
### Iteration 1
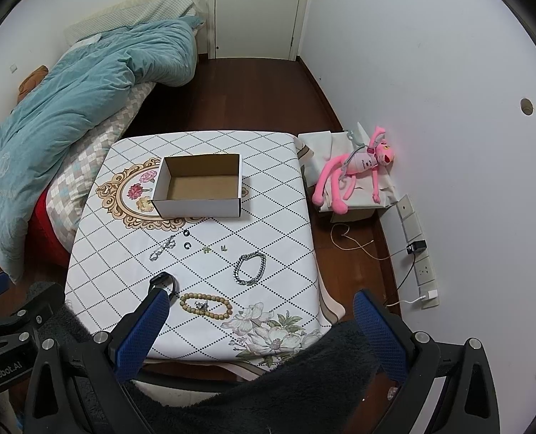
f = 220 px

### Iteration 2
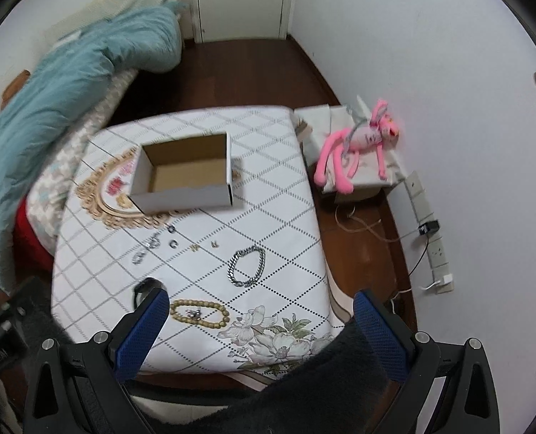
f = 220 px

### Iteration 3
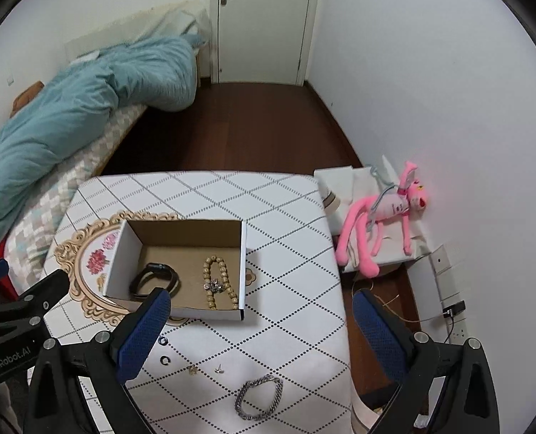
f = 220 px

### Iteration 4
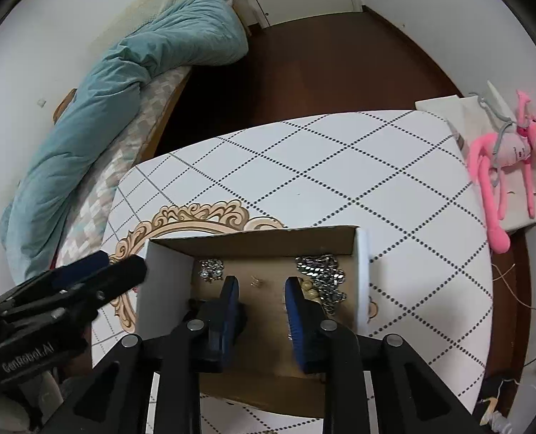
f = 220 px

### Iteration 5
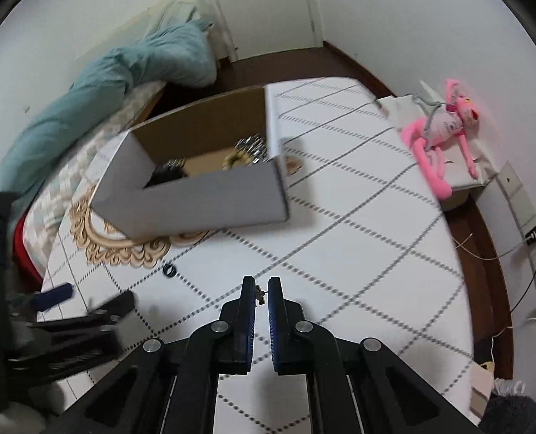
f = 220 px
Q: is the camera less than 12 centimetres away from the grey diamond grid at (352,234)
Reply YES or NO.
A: NO
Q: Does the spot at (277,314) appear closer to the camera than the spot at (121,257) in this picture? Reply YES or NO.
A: YES
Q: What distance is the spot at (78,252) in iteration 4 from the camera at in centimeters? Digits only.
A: 32.5
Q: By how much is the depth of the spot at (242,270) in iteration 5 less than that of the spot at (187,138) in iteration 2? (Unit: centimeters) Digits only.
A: 20.5
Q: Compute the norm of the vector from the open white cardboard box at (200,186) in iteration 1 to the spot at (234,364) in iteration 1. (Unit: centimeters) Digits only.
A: 40.7
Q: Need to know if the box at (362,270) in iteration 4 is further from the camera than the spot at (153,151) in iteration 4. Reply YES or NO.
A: NO
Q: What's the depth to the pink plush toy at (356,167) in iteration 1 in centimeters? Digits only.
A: 86.9
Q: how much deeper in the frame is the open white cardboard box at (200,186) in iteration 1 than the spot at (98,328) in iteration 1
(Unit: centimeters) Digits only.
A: 18.7
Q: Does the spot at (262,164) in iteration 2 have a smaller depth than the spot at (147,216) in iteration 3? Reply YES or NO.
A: NO
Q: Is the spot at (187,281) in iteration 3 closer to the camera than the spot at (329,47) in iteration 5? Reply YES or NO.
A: YES
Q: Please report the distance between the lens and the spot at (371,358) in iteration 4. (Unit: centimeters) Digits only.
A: 6.7
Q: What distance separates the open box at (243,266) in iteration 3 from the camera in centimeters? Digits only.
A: 24.9
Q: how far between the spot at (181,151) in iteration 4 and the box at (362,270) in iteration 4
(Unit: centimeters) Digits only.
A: 31.6
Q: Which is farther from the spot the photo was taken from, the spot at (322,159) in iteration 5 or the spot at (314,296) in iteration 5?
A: spot at (322,159) in iteration 5
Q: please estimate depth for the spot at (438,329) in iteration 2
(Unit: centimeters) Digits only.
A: 53.4
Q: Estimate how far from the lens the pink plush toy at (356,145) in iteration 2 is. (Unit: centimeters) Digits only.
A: 78.6
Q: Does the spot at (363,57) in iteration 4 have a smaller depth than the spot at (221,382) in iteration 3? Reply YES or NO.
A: NO
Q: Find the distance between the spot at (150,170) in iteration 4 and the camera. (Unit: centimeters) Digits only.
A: 34.1
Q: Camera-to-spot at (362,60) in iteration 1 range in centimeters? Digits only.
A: 87.8
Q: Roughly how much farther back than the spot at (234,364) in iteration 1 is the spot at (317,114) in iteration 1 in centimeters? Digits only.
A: 107.6
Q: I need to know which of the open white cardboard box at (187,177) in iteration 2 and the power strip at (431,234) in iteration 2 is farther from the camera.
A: power strip
